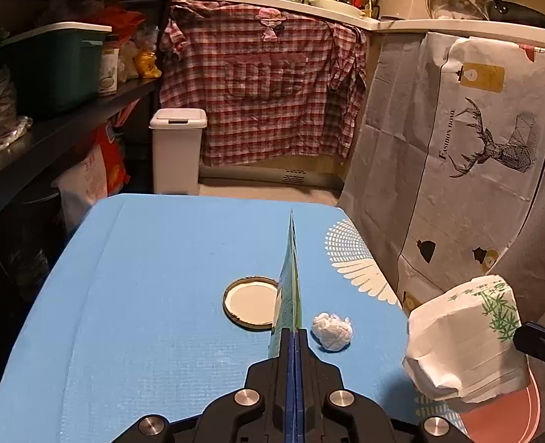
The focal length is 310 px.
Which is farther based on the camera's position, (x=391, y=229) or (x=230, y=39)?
(x=230, y=39)

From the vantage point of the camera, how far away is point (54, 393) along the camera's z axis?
0.623 feet

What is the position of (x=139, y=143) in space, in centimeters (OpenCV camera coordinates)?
(-53.9, -32.7, 113.5)

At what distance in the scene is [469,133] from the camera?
0.537m

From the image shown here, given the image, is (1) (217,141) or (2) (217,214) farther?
(1) (217,141)

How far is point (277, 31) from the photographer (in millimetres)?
1013

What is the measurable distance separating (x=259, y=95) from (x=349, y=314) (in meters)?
1.011

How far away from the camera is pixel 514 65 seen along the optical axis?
398mm

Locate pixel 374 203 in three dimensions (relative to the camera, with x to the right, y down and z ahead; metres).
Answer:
(0.349, -0.067, 1.006)

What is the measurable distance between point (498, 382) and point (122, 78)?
1.081 m

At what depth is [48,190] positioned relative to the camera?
0.464m

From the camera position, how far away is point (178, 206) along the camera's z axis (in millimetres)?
501

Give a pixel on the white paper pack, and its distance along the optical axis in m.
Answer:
(468, 335), 0.166 m

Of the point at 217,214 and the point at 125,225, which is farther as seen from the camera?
the point at 217,214

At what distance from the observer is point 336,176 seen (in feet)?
4.640

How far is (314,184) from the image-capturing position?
1461 mm

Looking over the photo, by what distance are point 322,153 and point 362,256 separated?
94.8 centimetres

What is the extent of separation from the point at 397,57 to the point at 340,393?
3.660 ft
